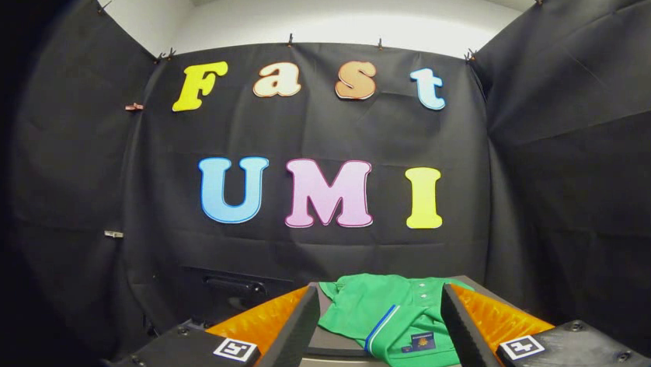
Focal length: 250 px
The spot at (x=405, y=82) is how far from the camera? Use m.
About 1.17 metres.
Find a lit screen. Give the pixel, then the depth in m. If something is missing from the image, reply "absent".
absent
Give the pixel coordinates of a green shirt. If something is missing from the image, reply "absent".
(x=388, y=322)
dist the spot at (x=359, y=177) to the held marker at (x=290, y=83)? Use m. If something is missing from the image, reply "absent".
absent
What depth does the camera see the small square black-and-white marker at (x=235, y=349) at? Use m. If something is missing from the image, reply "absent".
Close to 0.07 metres.
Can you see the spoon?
No.
